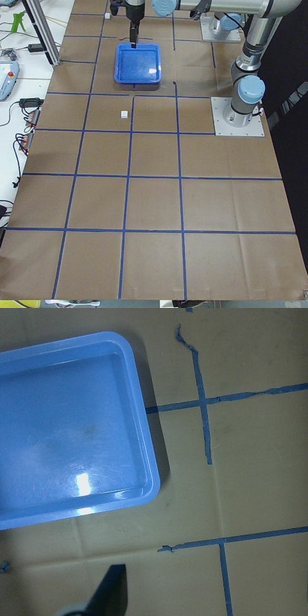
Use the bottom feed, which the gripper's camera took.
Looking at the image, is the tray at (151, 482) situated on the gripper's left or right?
left
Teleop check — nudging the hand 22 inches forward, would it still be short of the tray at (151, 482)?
No.
